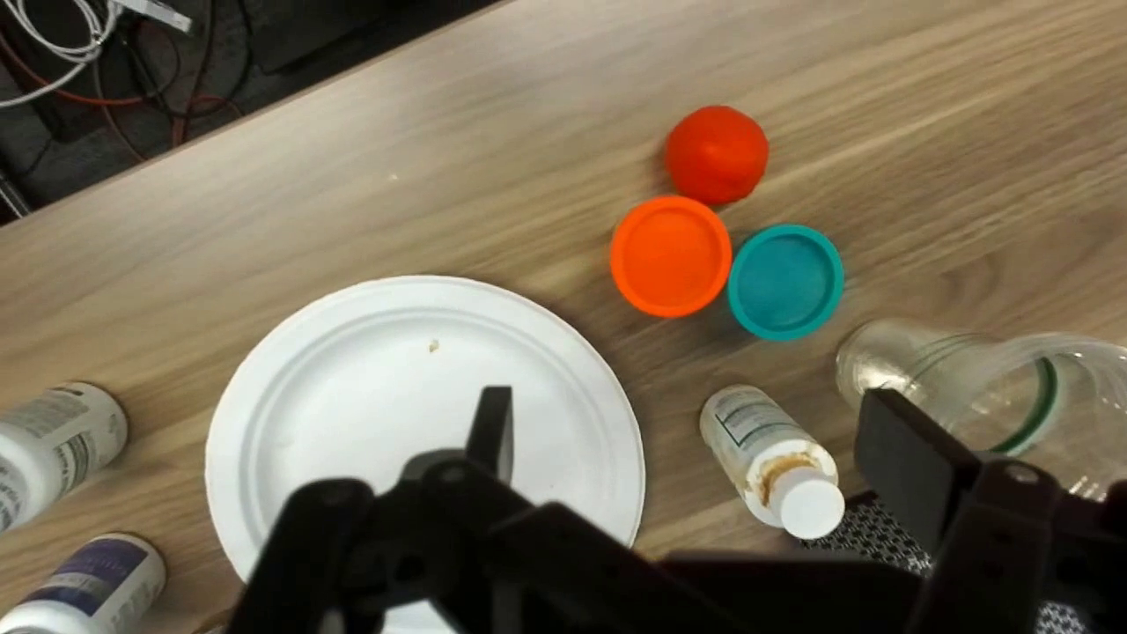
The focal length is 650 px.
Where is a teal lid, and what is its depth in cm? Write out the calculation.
Location: (788, 274)
Endpoints: (785, 224), (785, 340)
Size in the image = 340 − 224 = 116 px
Actual size ≈ 5.0 cm
Distance = focal length × actual size / size in the image = 650 × 5.0 / 116 = 28.0 cm
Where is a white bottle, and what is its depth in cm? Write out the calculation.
Location: (780, 468)
Endpoints: (740, 495), (804, 431)
Size in the image = √((804 − 740)² + (495 − 431)²) = 91 px
Actual size ≈ 3.9 cm
Distance = focal length × actual size / size in the image = 650 × 3.9 / 91 = 27.9 cm
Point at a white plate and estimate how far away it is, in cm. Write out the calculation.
Location: (354, 390)
Endpoints: (208, 439), (627, 400)
Size in the image = √((627 − 208)² + (439 − 400)²) = 421 px
Actual size ≈ 20.4 cm
Distance = focal length × actual size / size in the image = 650 × 20.4 / 421 = 31.5 cm
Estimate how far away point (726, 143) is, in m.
0.270
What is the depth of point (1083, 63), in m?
0.315
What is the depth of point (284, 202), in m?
0.309
